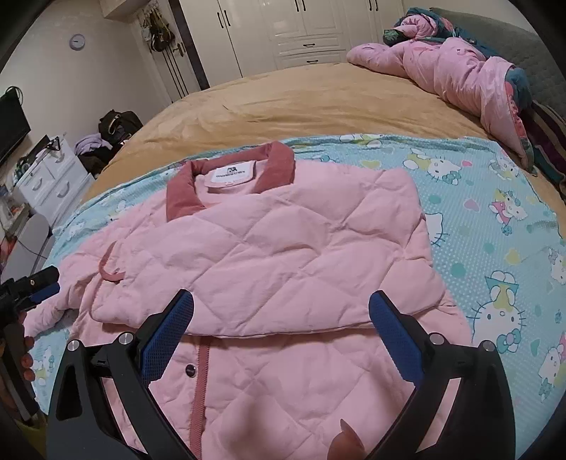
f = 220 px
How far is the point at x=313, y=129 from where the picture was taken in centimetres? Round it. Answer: 46
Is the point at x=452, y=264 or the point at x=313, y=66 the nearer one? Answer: point at x=452, y=264
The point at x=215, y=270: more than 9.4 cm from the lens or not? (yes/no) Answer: Yes.
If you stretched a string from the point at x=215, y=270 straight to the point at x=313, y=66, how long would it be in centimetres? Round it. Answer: 150
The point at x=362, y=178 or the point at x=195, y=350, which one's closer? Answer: point at x=195, y=350
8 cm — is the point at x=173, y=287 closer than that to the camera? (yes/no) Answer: No.
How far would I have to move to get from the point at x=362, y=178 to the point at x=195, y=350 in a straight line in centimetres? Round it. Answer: 27
